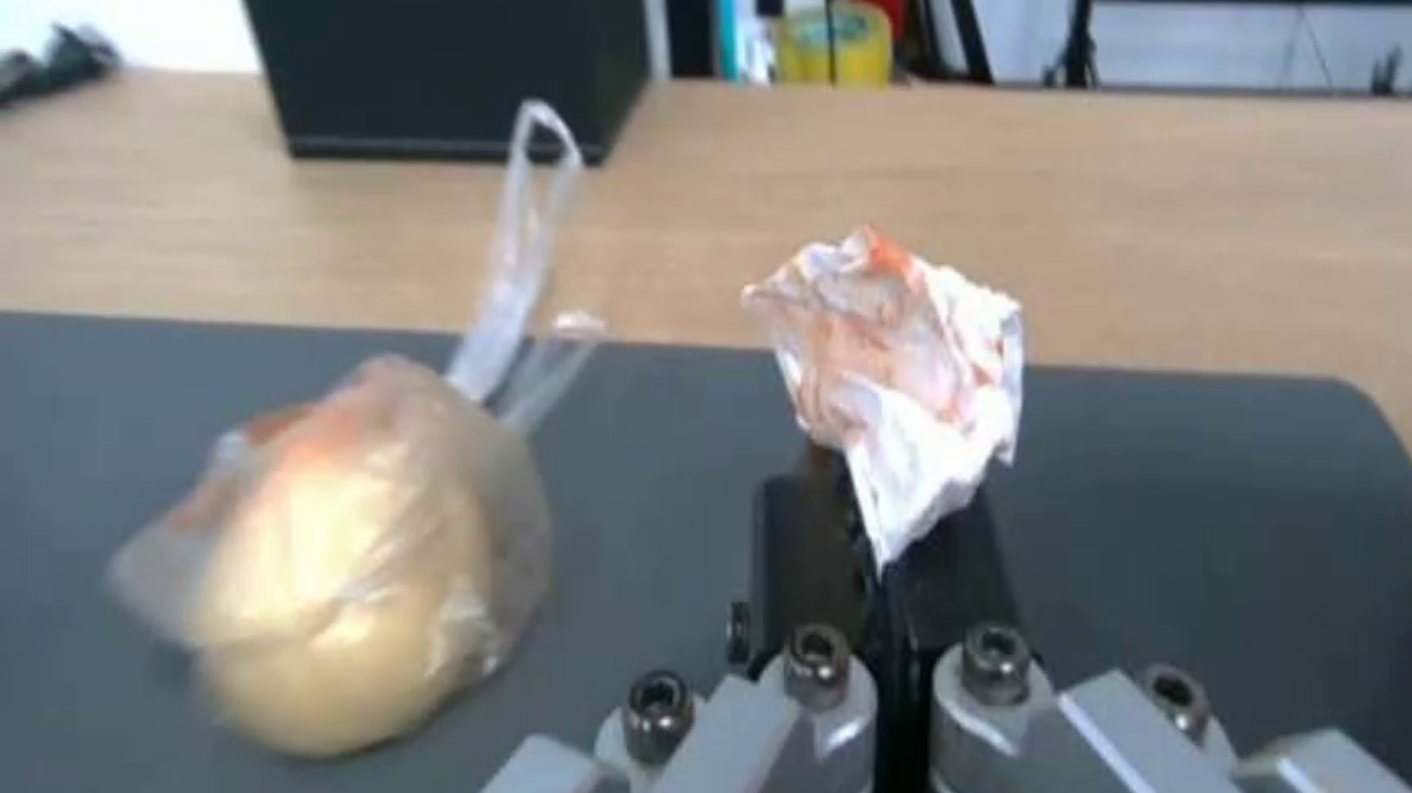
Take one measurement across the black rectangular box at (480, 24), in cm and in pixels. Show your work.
Physical span ≈ 22.1 cm
Edges: (249, 27), (644, 23)
Span in the image = sqrt((644 - 249)^2 + (27 - 23)^2) = 395 px
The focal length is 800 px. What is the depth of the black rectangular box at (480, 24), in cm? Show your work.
Depth = focal length * physical span / span in the image = 800 * 22.1 / 395 = 44.8 cm
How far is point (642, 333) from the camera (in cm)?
33.0
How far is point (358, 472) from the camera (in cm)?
19.8
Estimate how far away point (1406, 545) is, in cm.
25.9
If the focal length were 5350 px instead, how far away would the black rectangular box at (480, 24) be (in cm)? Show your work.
Depth = focal length * physical span / span in the image = 5350 * 22.1 / 395 = 299.3 cm
